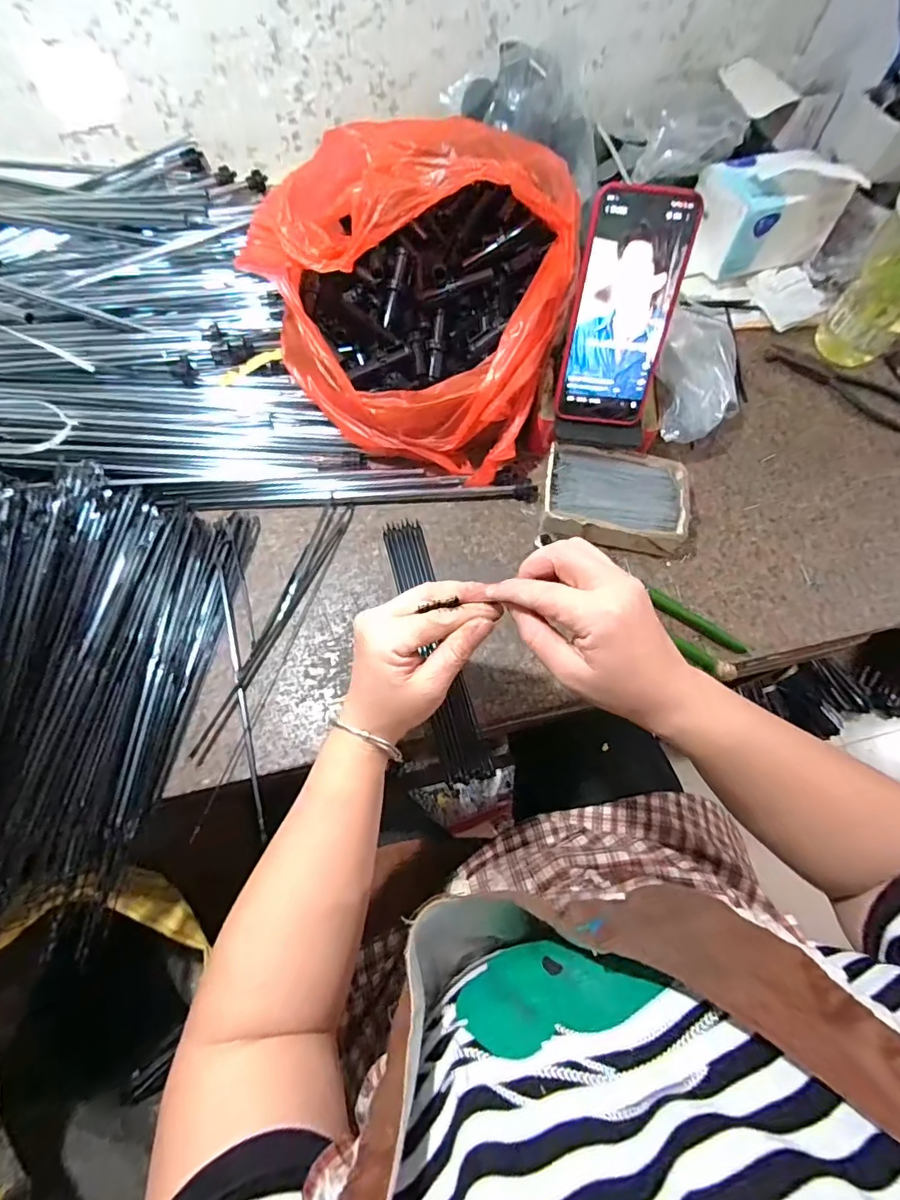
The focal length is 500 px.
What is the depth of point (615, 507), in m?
0.444
